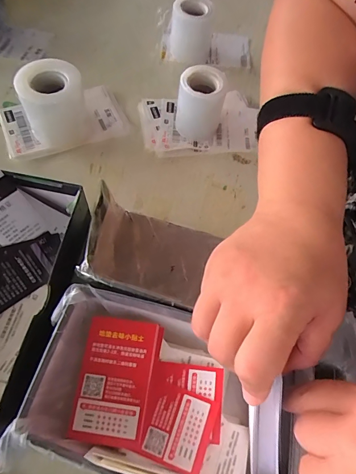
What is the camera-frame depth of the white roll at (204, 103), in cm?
39.7
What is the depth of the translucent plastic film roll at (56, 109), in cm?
37.9
